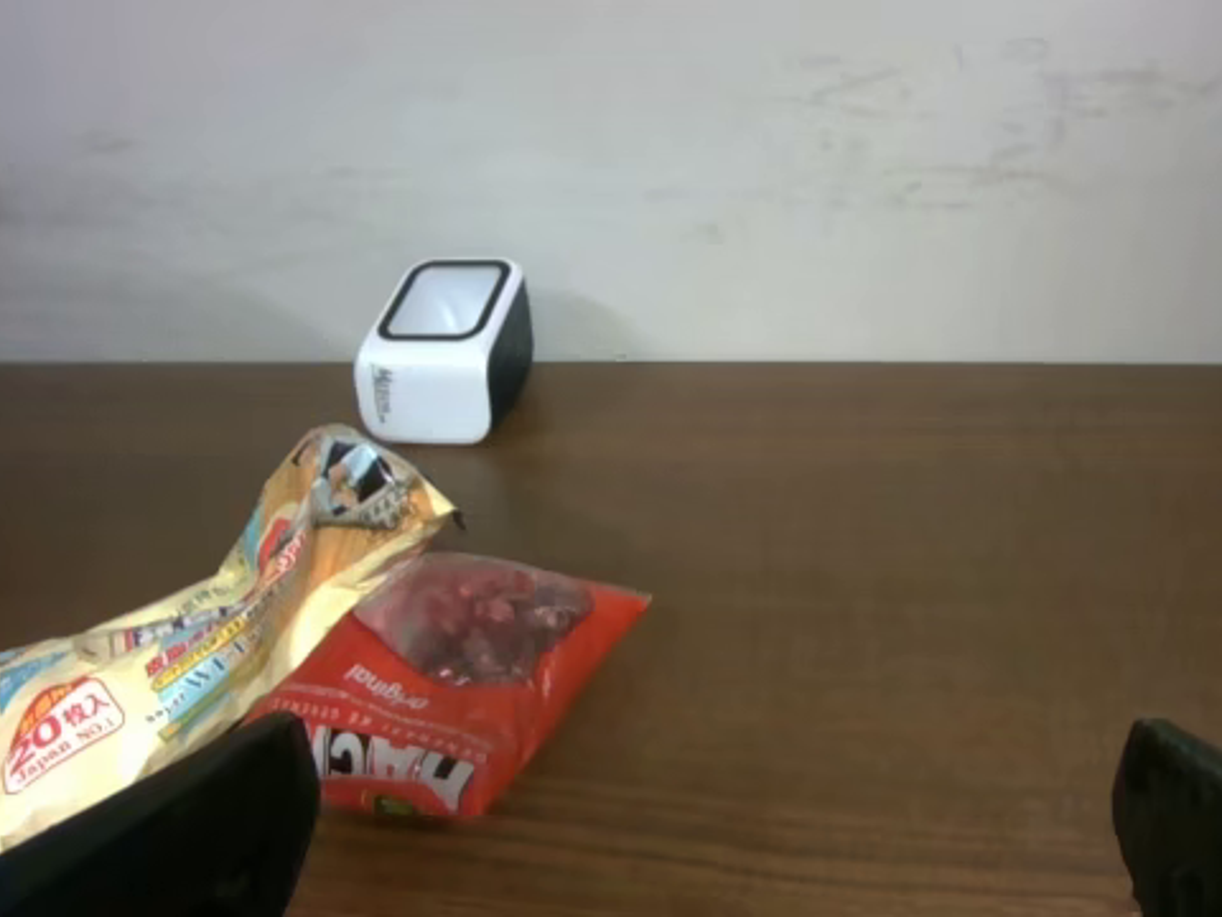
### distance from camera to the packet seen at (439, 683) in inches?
Around 10.8 inches.

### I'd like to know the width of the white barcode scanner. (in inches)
Around 4.4 inches.

